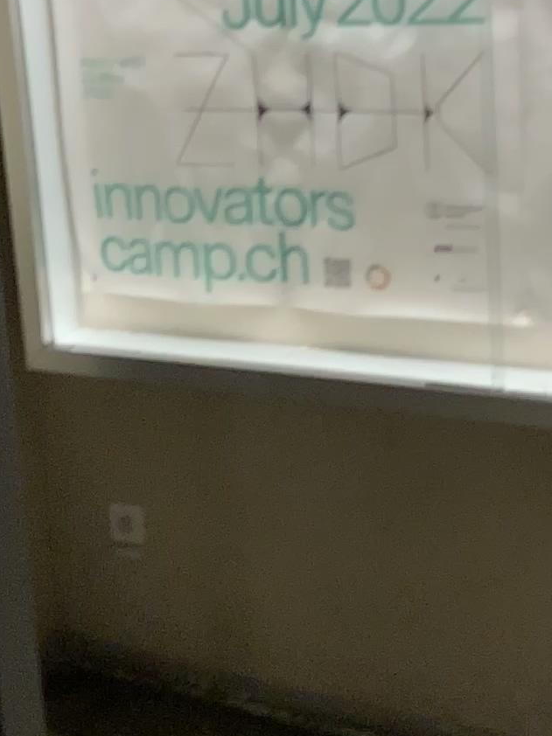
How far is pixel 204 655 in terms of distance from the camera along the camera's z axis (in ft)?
9.60

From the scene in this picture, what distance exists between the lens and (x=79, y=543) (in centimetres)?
299

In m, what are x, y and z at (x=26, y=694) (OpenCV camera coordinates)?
(-0.39, 0.50, 2.27)

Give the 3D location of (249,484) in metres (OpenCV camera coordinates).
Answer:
(-0.05, 0.22, 2.74)

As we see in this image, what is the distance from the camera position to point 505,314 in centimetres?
235

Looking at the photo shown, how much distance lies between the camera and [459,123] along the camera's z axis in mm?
2266

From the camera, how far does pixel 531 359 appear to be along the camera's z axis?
2347 mm

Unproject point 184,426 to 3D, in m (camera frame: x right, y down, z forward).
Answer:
(-0.18, 0.11, 2.77)

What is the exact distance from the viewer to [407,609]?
8.72 ft

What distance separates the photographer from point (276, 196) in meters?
2.47

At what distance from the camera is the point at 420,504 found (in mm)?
2576

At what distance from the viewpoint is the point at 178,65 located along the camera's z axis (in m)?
2.47
